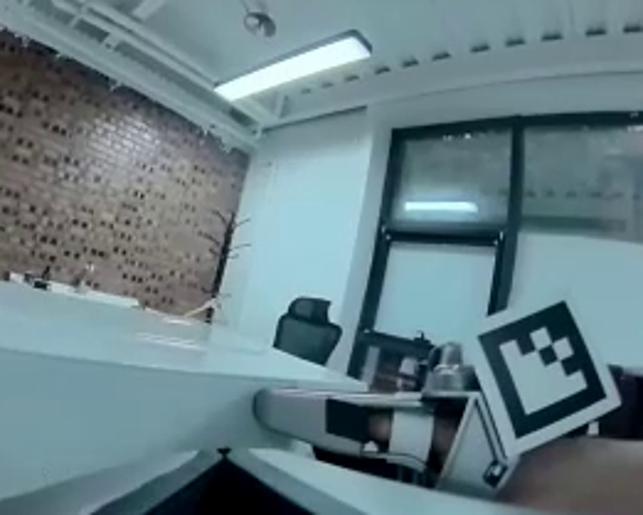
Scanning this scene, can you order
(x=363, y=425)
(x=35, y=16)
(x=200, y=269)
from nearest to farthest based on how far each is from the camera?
(x=363, y=425) < (x=35, y=16) < (x=200, y=269)

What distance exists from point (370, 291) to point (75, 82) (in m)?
2.69

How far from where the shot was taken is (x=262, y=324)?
2958mm

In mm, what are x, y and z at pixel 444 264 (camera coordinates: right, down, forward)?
(865, 47, 2639)

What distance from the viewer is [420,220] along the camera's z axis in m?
2.80

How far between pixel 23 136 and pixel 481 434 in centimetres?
282.5

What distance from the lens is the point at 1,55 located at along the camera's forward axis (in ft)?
5.63

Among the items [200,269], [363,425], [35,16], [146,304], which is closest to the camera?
[363,425]

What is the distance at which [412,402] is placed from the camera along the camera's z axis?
0.588 feet

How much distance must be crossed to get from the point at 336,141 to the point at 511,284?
1.68 meters

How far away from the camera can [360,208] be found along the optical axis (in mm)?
2760

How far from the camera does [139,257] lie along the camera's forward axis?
268.4 centimetres

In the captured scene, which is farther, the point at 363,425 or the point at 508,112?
the point at 508,112

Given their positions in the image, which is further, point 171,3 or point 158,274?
point 158,274

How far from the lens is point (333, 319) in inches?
104.24

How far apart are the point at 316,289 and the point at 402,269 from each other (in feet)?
2.14

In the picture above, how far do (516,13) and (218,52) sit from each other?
2112 millimetres

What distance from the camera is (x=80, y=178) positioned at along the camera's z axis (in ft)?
7.44

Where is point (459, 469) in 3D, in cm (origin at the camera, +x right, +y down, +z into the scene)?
(6.6, 9.3, 15.5)

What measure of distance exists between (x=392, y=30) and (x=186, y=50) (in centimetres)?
159.6

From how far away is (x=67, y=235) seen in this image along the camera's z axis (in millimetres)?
2221

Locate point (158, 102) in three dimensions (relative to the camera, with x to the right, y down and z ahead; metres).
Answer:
(-1.281, -1.302, 2.732)

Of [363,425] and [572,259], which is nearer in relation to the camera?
[363,425]
